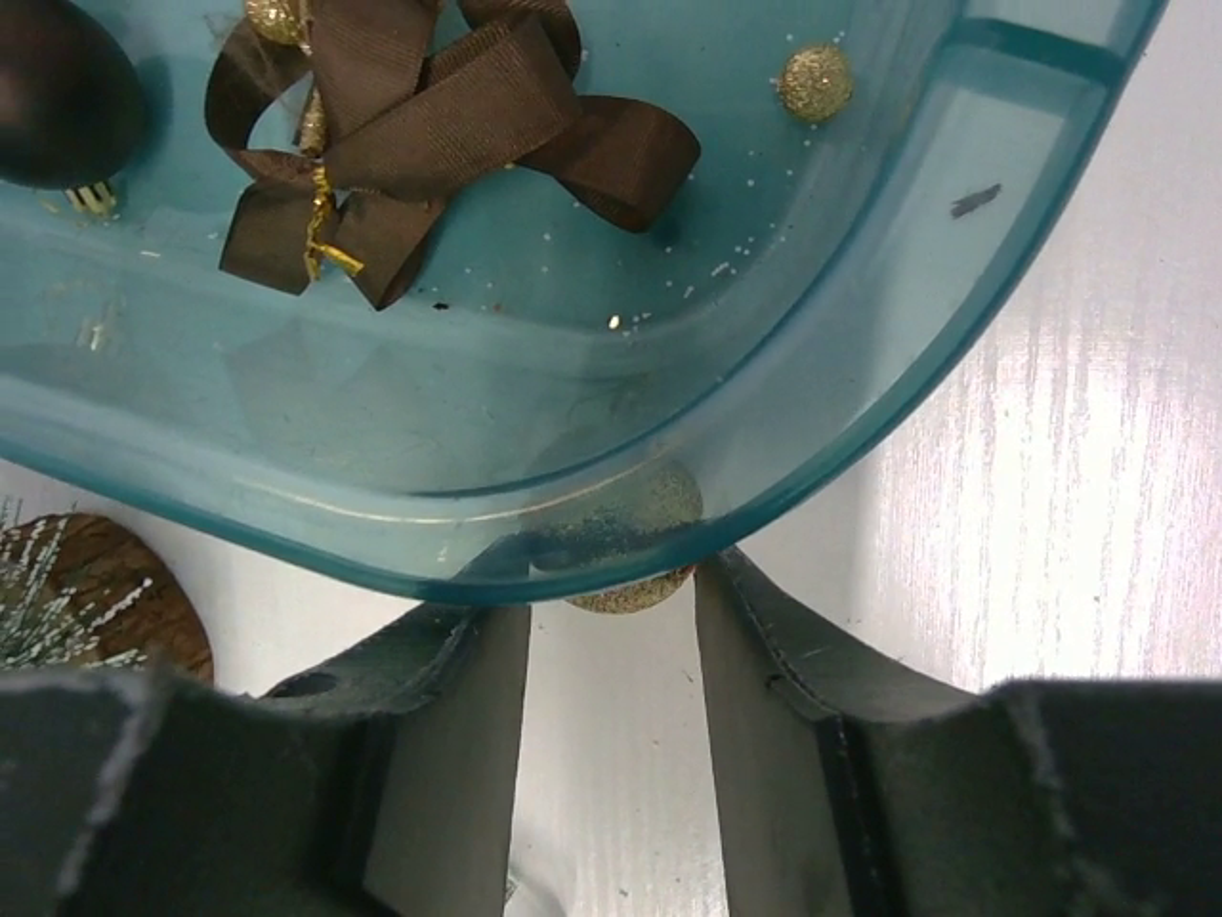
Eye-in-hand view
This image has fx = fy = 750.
the small gold glitter ball at pixel (816, 77) measured width: 0.013 metres.
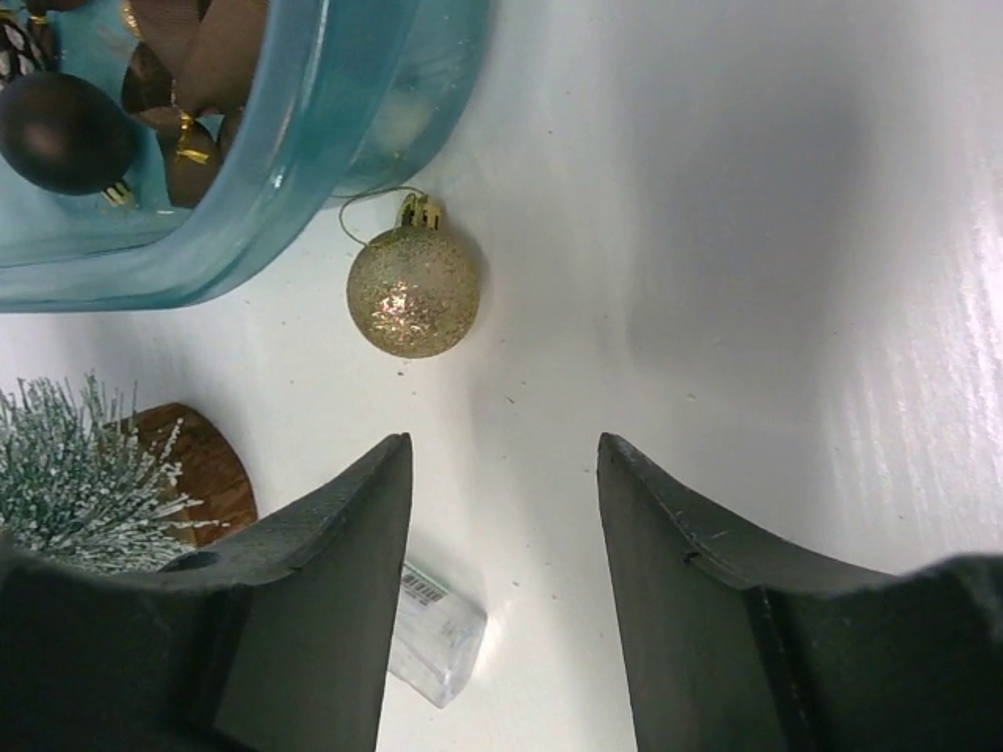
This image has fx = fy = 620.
the gold glitter ball at pixel (412, 281) measured width: 0.037 metres.
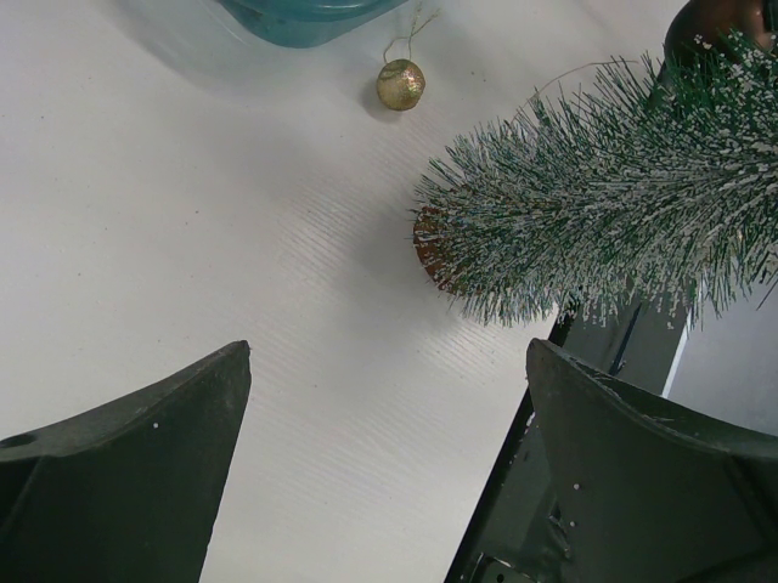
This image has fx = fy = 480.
the small glittery gold ball at pixel (401, 84) measured width: 0.036 metres.
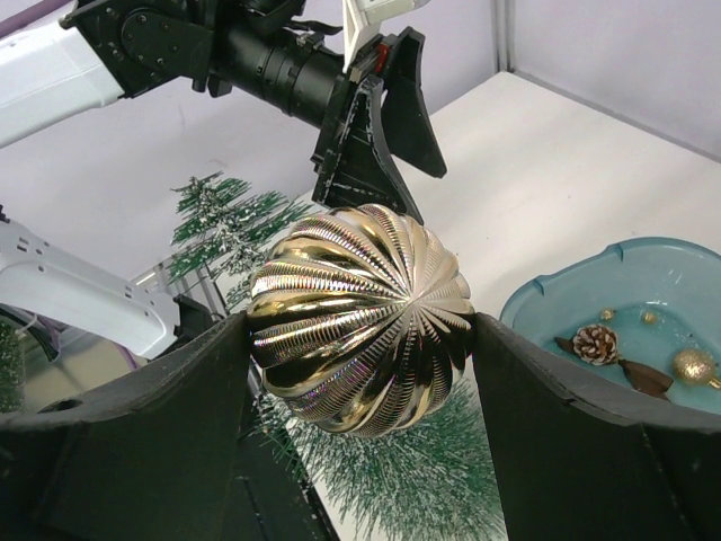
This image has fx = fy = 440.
the ribbed gold ball ornament at pixel (362, 312) measured width: 0.070 metres.
